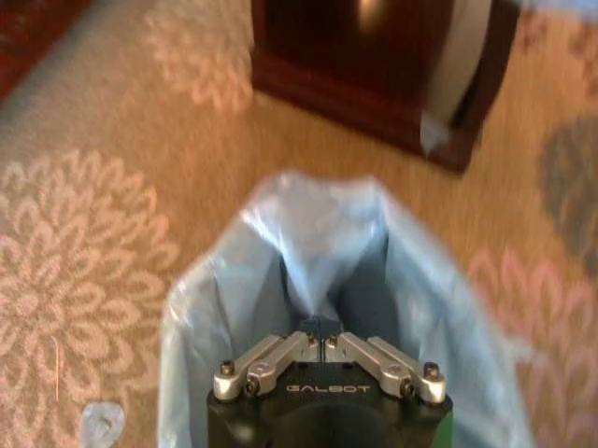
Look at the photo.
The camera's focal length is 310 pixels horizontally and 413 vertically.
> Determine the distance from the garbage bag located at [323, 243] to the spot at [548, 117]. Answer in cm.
72.3cm.
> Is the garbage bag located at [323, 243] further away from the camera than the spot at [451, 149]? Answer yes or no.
No.
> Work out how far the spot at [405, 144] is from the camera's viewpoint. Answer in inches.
23.4in.
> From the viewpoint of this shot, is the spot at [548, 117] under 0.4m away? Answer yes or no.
No.
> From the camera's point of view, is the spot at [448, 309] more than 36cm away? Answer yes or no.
No.
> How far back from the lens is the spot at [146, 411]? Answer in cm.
41.4cm.
